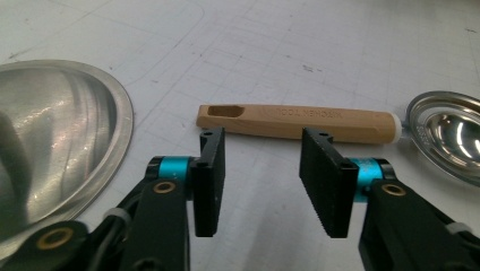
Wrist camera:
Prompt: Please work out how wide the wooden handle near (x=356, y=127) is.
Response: Something like 0.8 in.

